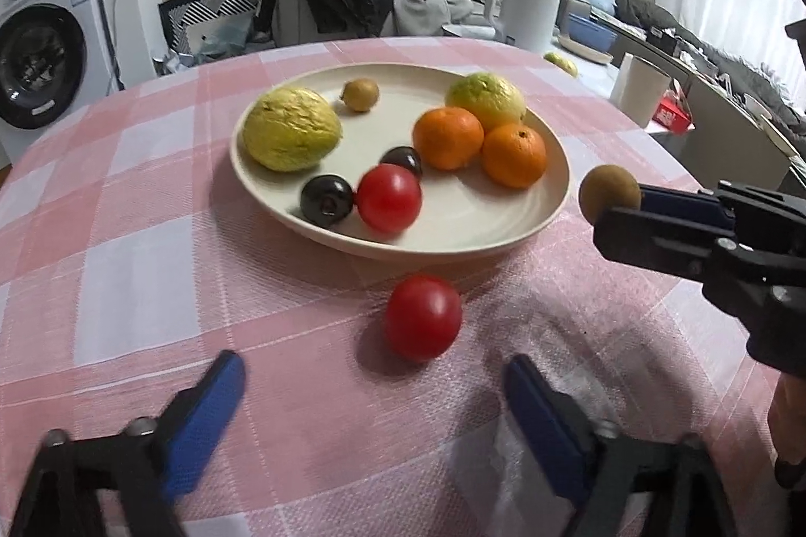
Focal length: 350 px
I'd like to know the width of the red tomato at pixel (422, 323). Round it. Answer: 3 cm
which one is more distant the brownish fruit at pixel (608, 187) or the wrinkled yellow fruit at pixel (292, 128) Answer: the wrinkled yellow fruit
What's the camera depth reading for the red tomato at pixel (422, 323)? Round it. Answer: 14 cm
